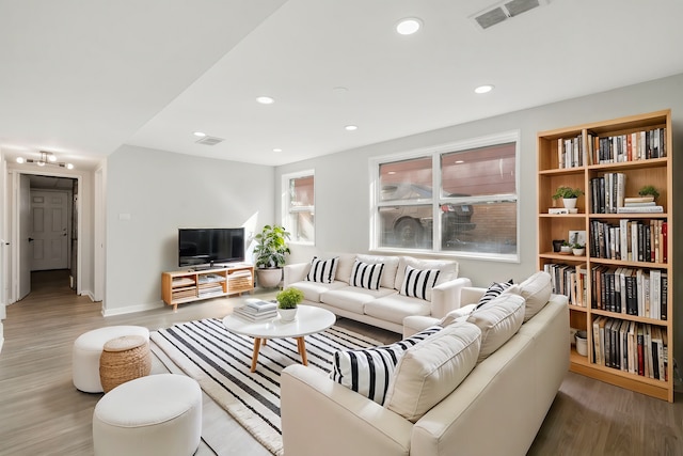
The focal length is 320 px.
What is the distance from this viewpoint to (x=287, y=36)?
1.95m

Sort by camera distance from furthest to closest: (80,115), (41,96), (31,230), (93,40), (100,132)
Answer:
(31,230)
(100,132)
(80,115)
(41,96)
(93,40)

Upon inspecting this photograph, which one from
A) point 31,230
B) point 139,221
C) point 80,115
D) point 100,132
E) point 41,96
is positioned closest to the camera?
point 41,96

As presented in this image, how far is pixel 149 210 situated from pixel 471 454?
201 inches

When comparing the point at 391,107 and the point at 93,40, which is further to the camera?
the point at 391,107

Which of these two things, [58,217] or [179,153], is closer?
[179,153]

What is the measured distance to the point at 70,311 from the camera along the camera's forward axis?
4617 millimetres

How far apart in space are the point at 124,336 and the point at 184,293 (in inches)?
93.8

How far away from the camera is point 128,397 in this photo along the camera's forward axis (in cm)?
176

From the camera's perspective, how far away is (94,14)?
1396 mm

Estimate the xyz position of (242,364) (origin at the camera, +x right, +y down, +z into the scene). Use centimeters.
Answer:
(-88, 122, 288)

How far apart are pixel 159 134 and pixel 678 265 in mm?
5383

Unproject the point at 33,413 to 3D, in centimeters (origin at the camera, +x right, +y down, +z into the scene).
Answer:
(-208, 125, 218)

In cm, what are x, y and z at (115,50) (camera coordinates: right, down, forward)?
(-118, -93, 169)

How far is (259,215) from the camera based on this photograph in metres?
6.18

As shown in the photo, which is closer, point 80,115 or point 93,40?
point 93,40

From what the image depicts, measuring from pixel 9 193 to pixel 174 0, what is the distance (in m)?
5.80

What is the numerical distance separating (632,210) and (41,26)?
3.77 m

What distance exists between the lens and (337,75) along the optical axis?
2.46 metres

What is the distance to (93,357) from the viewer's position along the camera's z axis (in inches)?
95.0

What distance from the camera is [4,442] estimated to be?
1894 mm

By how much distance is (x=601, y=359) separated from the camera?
8.56ft

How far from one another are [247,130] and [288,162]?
211cm
